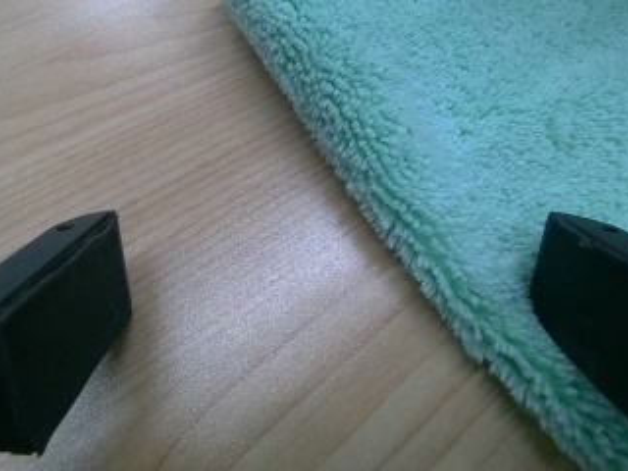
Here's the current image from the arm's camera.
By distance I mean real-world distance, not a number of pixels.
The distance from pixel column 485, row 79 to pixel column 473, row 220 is 43 millimeters.
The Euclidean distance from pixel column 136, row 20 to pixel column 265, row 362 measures 111 millimeters.
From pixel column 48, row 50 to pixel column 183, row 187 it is 65 millimeters.
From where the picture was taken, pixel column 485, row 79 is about 112 millimeters away.
